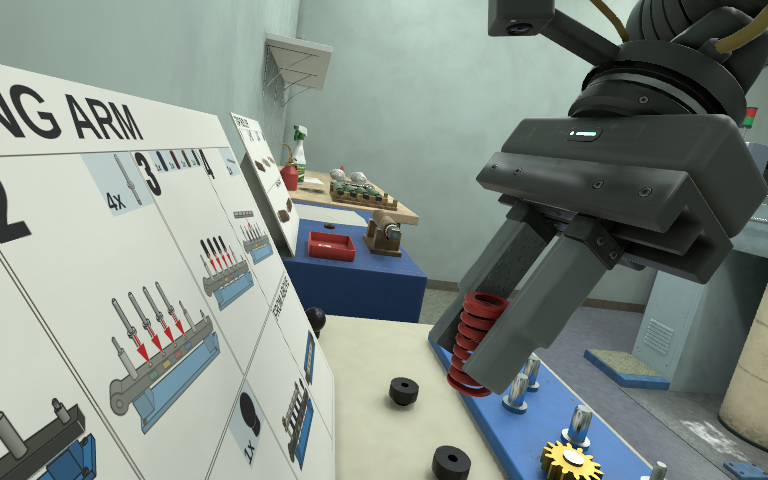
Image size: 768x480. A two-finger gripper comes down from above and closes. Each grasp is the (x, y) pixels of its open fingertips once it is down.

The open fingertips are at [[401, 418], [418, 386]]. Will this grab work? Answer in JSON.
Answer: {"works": true}

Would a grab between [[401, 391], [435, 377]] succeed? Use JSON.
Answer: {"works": false, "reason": "finger_hits_object"}

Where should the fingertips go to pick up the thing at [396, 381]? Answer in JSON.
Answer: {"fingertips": [[378, 392], [426, 404]]}

